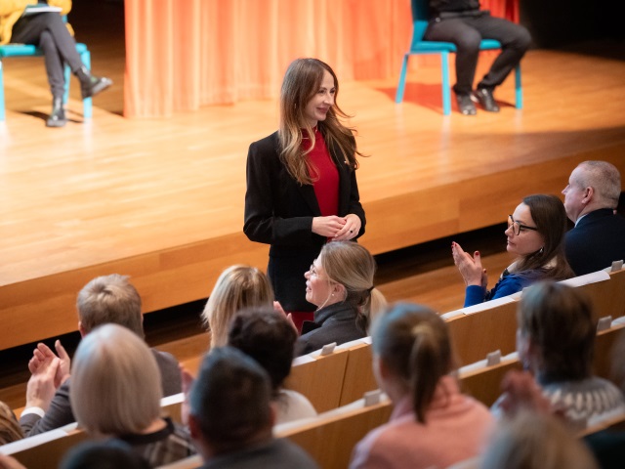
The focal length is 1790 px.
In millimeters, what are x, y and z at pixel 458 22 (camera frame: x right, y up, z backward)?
(876, 1268, -10731)

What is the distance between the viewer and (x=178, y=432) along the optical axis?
340cm

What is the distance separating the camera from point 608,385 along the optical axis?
11.4 ft

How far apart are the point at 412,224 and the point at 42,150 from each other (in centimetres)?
210

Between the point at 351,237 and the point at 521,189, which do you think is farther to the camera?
the point at 521,189

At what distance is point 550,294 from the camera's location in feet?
11.6

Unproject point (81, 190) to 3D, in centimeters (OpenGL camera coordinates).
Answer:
(-107, 21, -828)

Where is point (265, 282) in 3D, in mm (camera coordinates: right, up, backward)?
(-123, -125, -4629)

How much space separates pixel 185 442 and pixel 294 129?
1999mm

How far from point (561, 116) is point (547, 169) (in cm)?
146

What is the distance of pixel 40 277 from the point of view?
6.55 meters

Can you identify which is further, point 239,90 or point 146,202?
point 239,90

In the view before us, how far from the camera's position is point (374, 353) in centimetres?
336

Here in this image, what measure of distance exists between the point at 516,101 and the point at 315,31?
4.68 feet

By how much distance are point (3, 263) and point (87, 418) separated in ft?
11.8

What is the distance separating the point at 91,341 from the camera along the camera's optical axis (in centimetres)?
335

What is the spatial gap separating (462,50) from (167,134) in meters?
1.96

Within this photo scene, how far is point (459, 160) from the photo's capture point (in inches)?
354

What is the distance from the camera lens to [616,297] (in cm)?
531

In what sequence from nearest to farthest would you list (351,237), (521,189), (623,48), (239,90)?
(351,237) → (521,189) → (239,90) → (623,48)

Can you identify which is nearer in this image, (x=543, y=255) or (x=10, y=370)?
(x=543, y=255)

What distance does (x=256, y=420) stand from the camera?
294 centimetres

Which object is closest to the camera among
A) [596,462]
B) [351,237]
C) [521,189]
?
[596,462]
